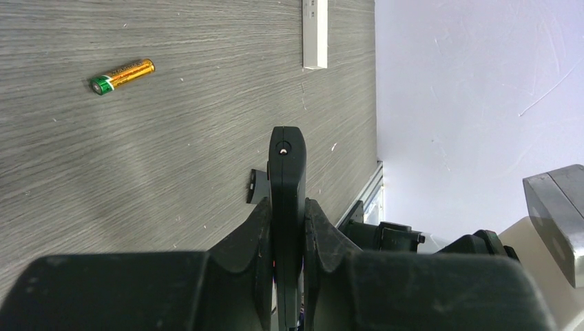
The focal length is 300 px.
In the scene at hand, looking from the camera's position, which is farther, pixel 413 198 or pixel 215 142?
pixel 413 198

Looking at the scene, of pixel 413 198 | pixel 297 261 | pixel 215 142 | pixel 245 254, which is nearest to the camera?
pixel 245 254

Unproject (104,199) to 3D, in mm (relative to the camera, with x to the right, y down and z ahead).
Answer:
(-124, 22, 195)

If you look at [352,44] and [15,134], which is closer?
[15,134]

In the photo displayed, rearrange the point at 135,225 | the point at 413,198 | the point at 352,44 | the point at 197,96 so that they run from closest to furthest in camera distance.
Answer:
the point at 135,225, the point at 197,96, the point at 352,44, the point at 413,198

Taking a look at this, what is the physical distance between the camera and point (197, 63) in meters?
0.25

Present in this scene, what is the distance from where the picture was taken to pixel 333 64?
498 mm

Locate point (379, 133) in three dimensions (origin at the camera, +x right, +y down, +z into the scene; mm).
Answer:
(234, -88, 801)

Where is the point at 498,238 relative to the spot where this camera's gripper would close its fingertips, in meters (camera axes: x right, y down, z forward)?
(0.125, 0.025, 0.025)

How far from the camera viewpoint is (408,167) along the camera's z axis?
0.80 meters

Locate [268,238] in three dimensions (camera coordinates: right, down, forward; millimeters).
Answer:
(-7, 23, 94)

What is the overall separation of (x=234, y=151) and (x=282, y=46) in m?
0.15

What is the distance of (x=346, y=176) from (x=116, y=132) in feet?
1.51

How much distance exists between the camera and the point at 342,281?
0.04 m

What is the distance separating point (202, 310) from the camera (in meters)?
0.04

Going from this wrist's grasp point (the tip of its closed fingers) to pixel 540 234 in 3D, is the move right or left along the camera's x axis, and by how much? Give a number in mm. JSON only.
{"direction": "right", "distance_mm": 129}

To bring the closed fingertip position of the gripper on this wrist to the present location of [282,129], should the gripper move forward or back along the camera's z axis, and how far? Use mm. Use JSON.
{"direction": "back", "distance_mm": 42}

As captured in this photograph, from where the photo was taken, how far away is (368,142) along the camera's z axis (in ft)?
2.34

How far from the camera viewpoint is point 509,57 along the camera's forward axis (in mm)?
614

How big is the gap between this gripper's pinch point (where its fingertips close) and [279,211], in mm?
48

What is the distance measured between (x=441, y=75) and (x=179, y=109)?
0.64 meters

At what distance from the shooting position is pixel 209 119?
0.885 feet

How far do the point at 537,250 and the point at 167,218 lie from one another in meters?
0.24

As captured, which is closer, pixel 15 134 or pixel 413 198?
pixel 15 134

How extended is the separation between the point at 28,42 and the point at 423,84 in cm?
72.4

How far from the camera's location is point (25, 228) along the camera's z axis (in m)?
0.16

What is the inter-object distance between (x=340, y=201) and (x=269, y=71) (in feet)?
1.04
